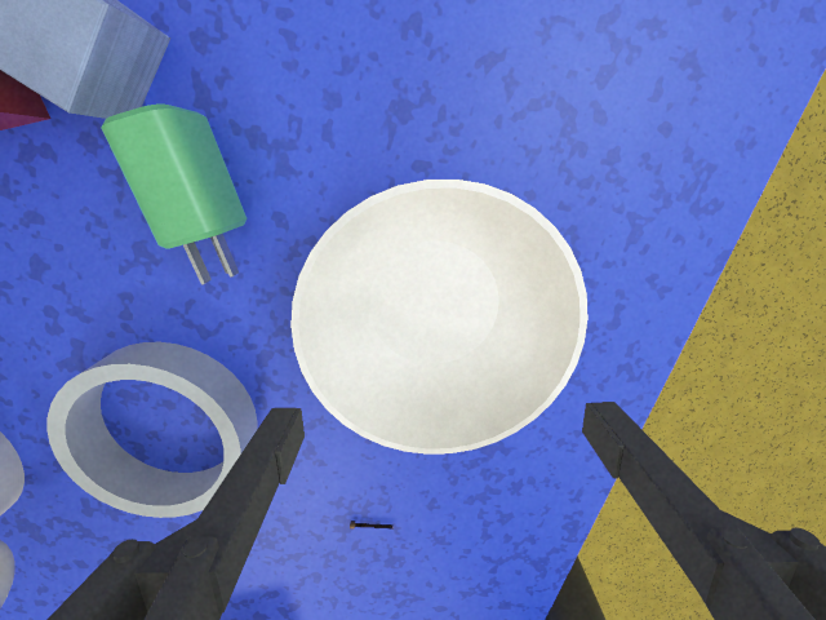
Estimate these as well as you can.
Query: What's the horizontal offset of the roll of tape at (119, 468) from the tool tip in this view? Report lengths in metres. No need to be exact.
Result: 0.17 left
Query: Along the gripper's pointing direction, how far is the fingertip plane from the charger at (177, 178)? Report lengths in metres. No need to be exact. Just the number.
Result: 0.03
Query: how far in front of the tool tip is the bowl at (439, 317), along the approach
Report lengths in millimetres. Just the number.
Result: 63
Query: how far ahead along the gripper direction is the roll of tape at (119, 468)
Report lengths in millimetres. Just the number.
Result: 56
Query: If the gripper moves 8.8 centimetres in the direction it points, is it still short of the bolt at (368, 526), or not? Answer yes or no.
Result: no
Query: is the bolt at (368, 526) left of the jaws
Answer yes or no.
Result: yes
